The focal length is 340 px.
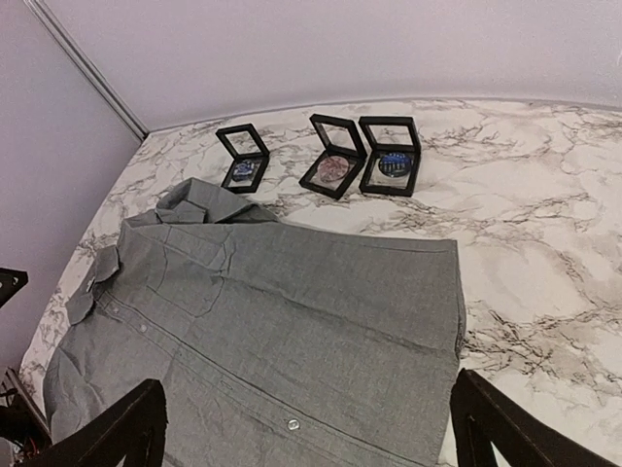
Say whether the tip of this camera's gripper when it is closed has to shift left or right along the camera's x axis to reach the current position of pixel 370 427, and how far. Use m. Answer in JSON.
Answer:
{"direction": "right", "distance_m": 0.061}

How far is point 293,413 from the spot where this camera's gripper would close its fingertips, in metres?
0.25

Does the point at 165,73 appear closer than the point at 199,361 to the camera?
No

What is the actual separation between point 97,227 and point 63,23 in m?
0.53

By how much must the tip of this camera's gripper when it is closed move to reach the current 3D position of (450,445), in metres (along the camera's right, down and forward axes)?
(0.129, 0.137, 0.142)

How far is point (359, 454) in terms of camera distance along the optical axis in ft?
0.84

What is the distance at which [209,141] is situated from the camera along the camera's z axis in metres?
0.66

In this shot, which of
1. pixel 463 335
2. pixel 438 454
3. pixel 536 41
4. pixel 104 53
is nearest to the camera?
pixel 438 454

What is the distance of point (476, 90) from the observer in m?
0.46

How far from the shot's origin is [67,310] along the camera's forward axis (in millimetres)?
528

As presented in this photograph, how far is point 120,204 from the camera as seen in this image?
26.30 inches

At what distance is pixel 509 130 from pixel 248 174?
15.74 inches

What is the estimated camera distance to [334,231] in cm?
41.5

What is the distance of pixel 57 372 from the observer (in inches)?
18.02

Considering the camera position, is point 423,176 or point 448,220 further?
point 423,176

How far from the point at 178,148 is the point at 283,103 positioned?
0.26 meters

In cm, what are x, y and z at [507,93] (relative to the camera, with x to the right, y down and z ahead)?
(32.4, -21.7, 43.3)

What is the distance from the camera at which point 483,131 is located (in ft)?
1.35

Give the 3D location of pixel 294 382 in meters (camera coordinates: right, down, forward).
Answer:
(-0.008, 0.156, 0.321)

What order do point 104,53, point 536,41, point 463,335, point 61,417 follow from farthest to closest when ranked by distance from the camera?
1. point 104,53
2. point 61,417
3. point 536,41
4. point 463,335

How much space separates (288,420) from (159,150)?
664 mm

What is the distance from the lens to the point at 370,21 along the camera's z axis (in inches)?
16.88

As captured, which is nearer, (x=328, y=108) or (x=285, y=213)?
(x=285, y=213)

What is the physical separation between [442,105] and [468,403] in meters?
0.48

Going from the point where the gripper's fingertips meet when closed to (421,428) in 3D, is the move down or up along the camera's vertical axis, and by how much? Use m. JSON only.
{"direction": "down", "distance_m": 0.124}

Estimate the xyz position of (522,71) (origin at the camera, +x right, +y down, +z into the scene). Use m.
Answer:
(0.332, -0.241, 0.393)

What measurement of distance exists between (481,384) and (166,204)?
0.55 m
